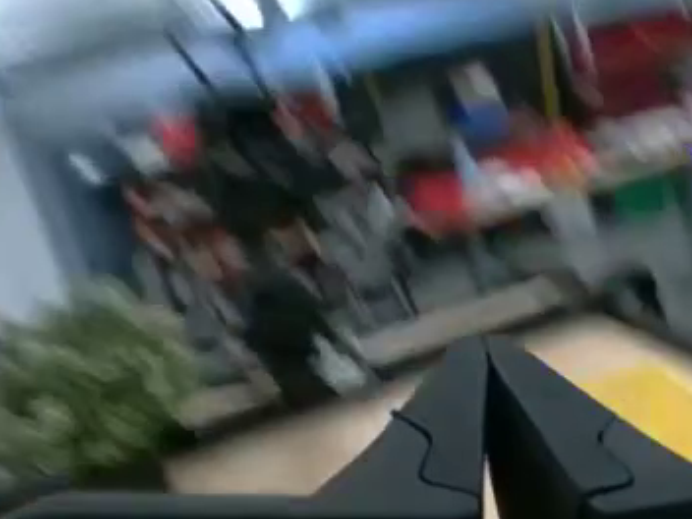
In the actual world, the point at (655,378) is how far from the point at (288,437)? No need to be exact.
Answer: Just about 0.4 m.
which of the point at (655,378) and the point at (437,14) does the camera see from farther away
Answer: The point at (437,14) is deeper.
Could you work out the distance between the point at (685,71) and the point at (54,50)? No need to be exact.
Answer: ~4.2 m
